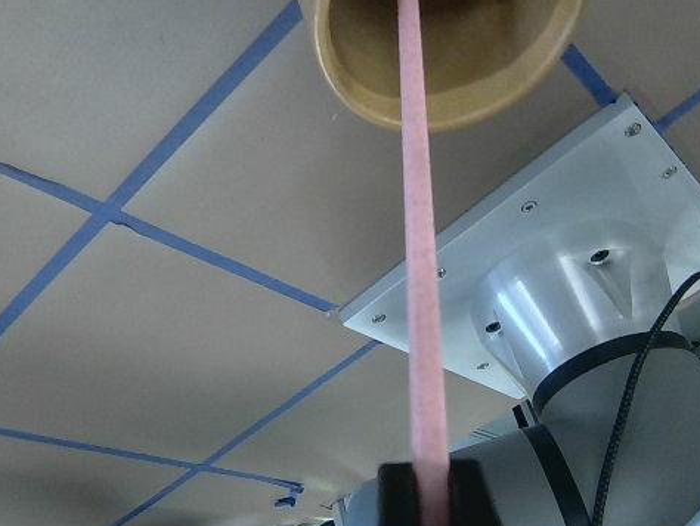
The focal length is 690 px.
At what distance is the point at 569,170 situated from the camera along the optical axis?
1.436 ft

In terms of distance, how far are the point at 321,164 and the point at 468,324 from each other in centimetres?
21.3

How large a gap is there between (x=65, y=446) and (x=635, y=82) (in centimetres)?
51.3

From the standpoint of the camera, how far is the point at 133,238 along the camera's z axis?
1.356 ft

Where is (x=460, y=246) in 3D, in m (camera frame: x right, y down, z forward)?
(0.076, -0.012, 0.472)

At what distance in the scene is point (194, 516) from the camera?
0.742 metres

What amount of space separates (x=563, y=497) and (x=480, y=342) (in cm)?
15.7

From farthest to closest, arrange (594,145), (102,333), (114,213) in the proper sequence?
(102,333)
(594,145)
(114,213)

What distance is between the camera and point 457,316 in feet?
1.759

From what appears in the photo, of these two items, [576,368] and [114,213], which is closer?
[114,213]

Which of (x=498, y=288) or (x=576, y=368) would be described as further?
(x=498, y=288)

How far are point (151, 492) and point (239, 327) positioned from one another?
27.4cm

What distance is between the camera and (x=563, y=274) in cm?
47.4

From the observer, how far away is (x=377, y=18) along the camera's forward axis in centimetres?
23.7

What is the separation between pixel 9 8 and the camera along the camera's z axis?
0.969 ft

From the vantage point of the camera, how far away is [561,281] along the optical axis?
471 mm

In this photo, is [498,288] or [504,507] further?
[498,288]

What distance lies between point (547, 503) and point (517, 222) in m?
0.181

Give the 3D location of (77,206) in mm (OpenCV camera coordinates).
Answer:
(-150, -31, 386)

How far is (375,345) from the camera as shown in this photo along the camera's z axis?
0.564m

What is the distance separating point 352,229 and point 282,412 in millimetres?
236

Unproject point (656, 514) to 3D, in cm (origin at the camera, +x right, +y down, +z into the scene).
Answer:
(17.1, 14.1, 37.8)

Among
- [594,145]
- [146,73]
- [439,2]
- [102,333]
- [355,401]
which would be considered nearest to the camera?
[439,2]
